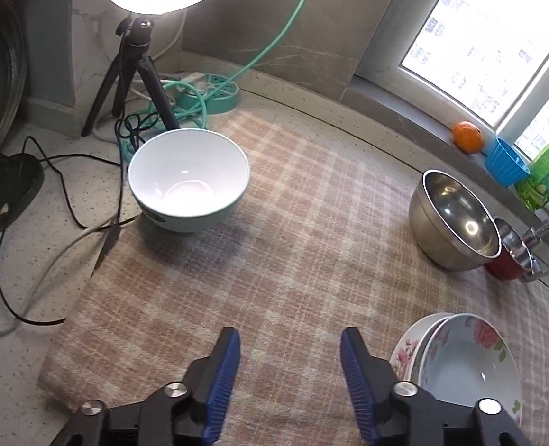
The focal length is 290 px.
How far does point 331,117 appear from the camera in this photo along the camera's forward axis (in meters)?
0.547

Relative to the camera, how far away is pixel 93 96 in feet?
1.194

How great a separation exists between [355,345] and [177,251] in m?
0.206

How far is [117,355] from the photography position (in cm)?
19.0

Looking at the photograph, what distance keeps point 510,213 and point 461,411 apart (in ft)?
2.278

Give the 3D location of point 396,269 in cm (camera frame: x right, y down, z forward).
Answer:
(14.3, 5.3, 31.8)

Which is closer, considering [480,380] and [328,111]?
[480,380]

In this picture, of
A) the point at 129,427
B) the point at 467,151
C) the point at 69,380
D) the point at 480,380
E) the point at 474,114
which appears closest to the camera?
the point at 129,427

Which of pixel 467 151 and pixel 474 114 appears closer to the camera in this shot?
pixel 467 151

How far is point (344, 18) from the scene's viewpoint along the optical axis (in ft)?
1.348

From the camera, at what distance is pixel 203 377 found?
0.081 metres

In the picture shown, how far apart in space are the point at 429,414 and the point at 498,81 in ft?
2.463

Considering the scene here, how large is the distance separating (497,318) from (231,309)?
1.242 ft

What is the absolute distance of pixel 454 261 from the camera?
30.2 centimetres

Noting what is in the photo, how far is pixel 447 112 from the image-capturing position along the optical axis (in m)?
0.557

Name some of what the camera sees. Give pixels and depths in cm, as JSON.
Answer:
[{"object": "tripod", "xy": [140, 66], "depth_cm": 27.7}]

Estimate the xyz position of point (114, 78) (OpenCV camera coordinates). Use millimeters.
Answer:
(-199, -186, 294)

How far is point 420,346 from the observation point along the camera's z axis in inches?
8.15
